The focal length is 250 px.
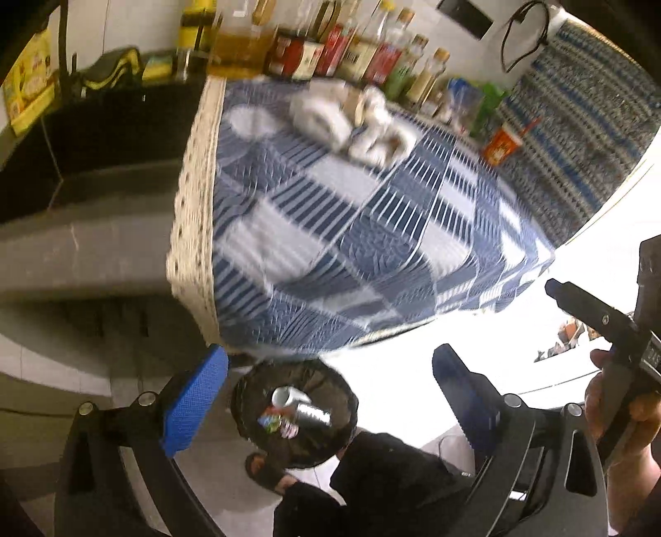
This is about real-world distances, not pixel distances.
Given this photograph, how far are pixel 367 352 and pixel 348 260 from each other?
0.996 meters

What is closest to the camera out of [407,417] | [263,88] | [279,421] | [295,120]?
[295,120]

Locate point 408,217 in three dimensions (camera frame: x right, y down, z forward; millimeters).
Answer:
(94, -72, 297)

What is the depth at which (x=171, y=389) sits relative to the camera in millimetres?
71

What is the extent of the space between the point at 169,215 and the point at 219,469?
974 mm

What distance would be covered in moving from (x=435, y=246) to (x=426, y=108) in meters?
0.517

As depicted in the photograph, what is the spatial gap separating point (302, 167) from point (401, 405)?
1.156m

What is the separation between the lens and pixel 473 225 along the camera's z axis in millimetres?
359

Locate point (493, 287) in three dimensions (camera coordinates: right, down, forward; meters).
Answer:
(0.372, 0.027, 0.505)

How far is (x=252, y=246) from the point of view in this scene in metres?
0.197

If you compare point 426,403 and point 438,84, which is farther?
point 426,403

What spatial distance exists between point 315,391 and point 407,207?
46.3 cm

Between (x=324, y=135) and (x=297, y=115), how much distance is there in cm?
4.7

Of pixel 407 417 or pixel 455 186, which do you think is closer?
pixel 455 186

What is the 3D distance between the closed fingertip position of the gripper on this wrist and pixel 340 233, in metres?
0.134

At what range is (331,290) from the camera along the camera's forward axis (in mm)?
263

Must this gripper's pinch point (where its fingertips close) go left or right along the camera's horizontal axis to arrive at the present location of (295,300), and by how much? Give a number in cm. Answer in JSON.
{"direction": "left", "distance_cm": 3.8}

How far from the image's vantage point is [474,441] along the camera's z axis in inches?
2.63

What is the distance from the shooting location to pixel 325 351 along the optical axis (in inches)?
17.62

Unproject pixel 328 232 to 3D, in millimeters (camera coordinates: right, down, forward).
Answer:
(-3, -41, 237)

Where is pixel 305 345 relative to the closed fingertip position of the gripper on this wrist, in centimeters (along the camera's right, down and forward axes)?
(-3.8, 6.8, 23.6)

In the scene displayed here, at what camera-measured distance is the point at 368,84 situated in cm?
47.7

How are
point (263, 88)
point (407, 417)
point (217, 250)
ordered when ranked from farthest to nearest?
1. point (407, 417)
2. point (263, 88)
3. point (217, 250)

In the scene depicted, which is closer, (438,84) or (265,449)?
(265,449)

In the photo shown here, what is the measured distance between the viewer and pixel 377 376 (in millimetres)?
1106

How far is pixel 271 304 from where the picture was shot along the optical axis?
229mm

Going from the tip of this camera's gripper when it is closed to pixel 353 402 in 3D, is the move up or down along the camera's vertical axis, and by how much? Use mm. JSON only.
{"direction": "down", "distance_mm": 235}
